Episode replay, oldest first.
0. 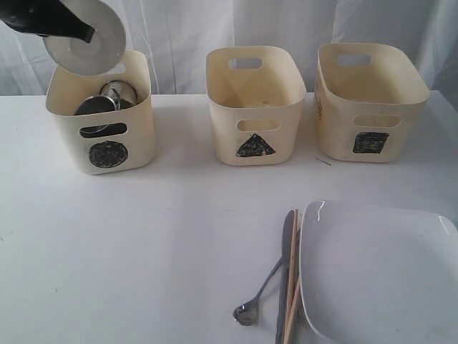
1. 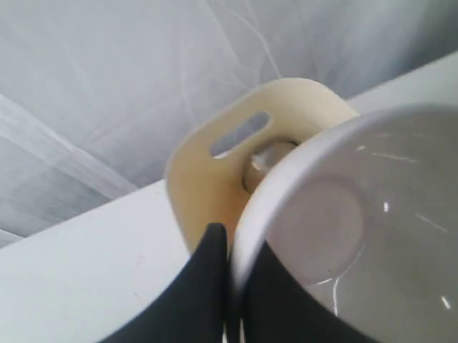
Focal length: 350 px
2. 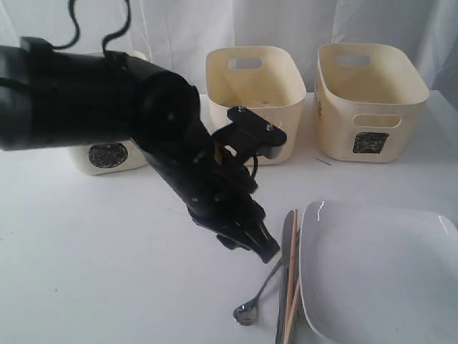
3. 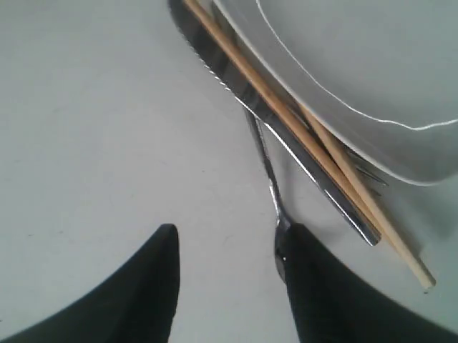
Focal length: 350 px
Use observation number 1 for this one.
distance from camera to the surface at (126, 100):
478 mm
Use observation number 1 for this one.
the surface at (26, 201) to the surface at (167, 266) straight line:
317 mm
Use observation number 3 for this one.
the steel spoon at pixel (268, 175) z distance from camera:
230 mm
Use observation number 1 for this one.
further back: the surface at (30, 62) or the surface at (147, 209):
the surface at (147, 209)
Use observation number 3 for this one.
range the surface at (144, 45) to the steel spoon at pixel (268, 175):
120 mm
